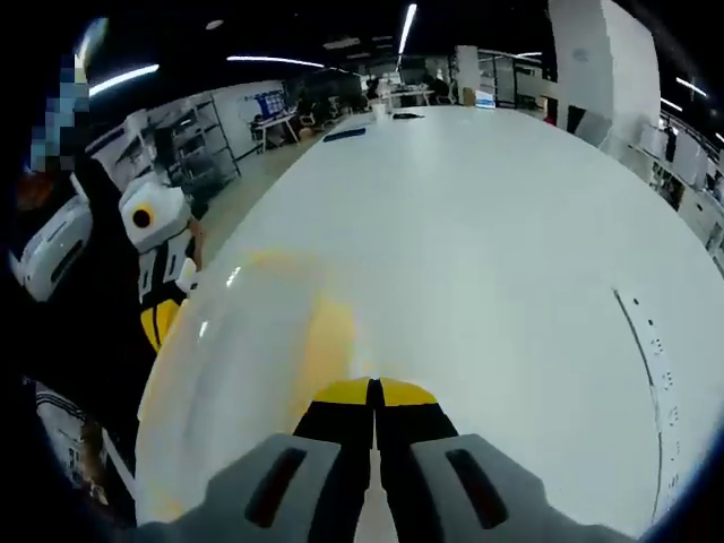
depth at the long white counter at column 509, row 226 ... 28 cm
pixel column 191, row 160 → the long white counter at column 509, row 226 length ... 494 cm
depth reading for pixel column 550, row 273 ... 21 cm
camera range to pixel column 494, row 275 ... 23 cm
sensor-to-pixel column 212, row 175 distance ... 351 cm
Euclidean pixel column 447, row 286–pixel column 283, row 120 ... 595 cm
Euclidean distance pixel column 494, row 275 to pixel column 212, row 175 ... 501 cm
lens-to-pixel column 191, row 160 distance ... 303 cm
